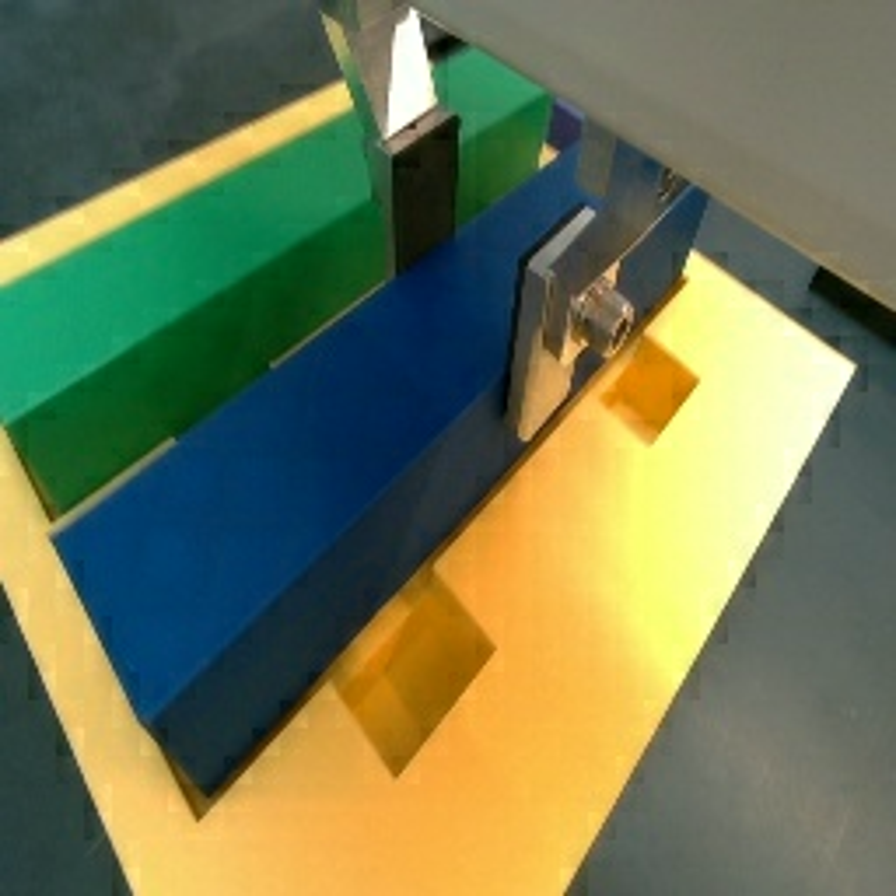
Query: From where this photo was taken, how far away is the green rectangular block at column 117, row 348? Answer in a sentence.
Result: Relative to the camera, the green rectangular block at column 117, row 348 sits at a depth of 5.2 in.
